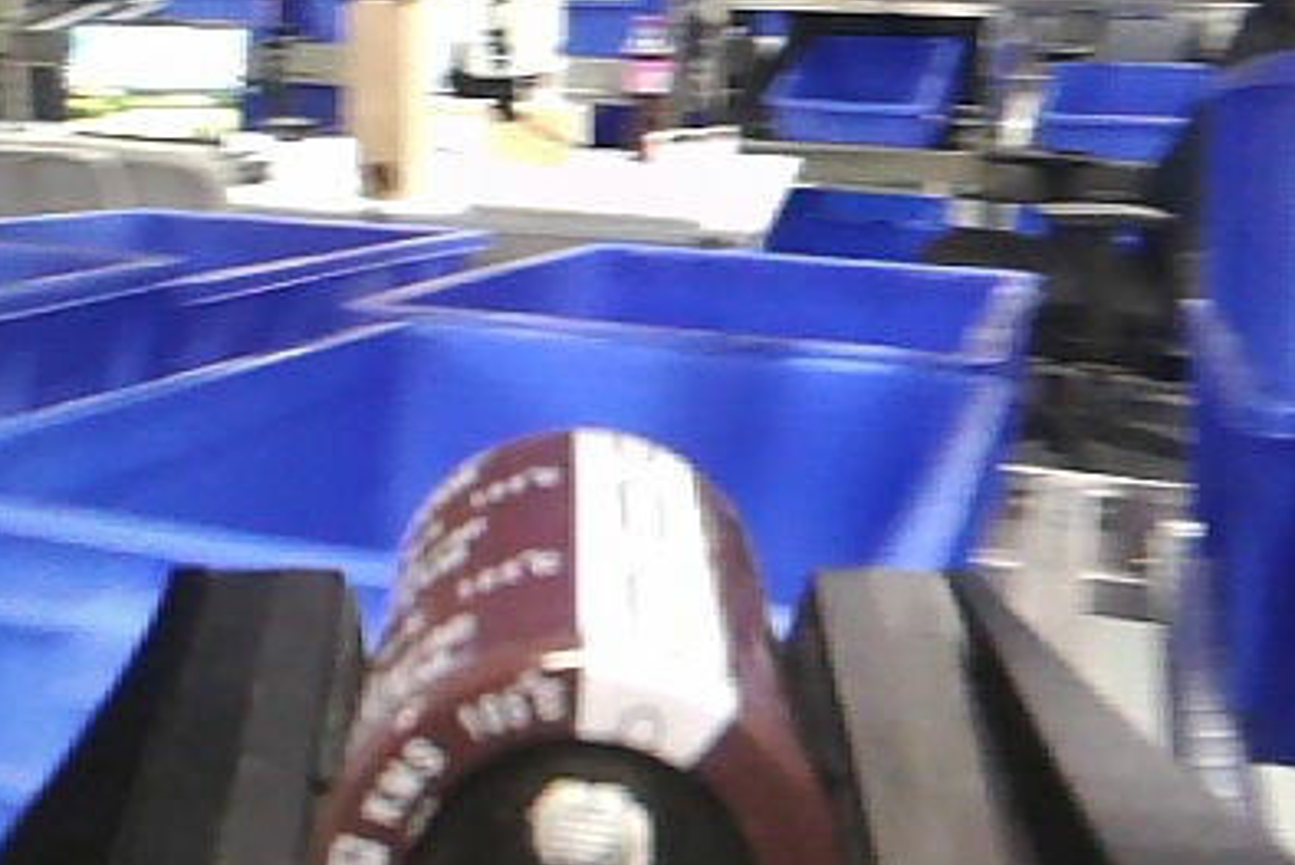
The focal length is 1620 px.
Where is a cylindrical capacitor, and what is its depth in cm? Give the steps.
Pixel: (586, 662)
Opposite edges: (343, 758), (806, 758)
Size in pixels = 806 − 343 = 463 px
Physical size ≈ 2.8 cm
Depth = focal length × physical size / size in pixels = 1620 × 2.8 / 463 = 9.8 cm
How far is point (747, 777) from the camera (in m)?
0.097
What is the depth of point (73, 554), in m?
0.449
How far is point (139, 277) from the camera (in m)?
0.903
